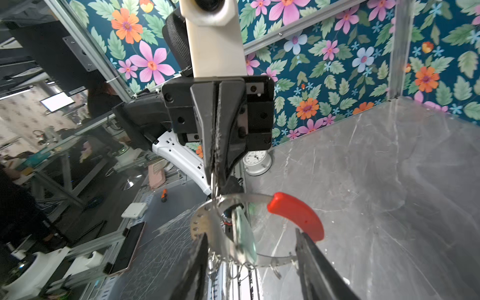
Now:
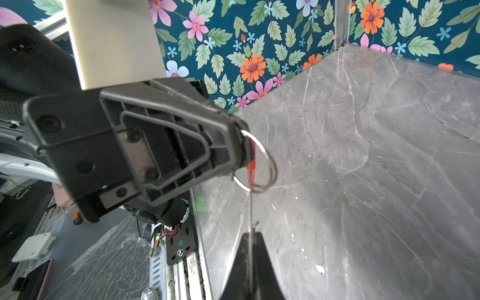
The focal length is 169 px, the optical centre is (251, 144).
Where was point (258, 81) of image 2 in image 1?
[310, 119]
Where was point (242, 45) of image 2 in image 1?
[301, 91]
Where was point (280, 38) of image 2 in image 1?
[334, 88]
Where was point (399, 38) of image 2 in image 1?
[455, 100]
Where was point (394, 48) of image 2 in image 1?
[450, 108]
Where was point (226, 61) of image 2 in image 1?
[286, 101]
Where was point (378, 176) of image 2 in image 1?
[411, 220]
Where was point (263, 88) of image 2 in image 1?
[313, 125]
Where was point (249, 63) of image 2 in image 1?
[304, 104]
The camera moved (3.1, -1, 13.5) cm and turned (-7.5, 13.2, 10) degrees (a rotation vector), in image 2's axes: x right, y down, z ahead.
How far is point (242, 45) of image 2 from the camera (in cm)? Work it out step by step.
Same point in image 1: (301, 91)
Lens distortion: small, but non-square pixels can throw off triangulation
Depth by eye ≈ 57.2 cm
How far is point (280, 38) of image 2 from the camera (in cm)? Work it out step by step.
Same point in image 1: (334, 88)
Lens distortion: small, but non-square pixels can throw off triangulation
Depth by eye ≈ 61.0 cm
